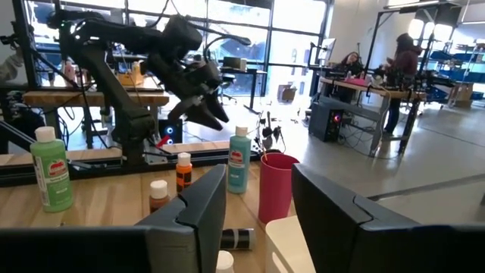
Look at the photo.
Compared with the fingertips, the cup near (275, 171) sits off to the side by 5.1 centimeters to the right.
Looking down the gripper's axis, the fingertips are behind the cup near (275, 171) by 29.7 centimeters.
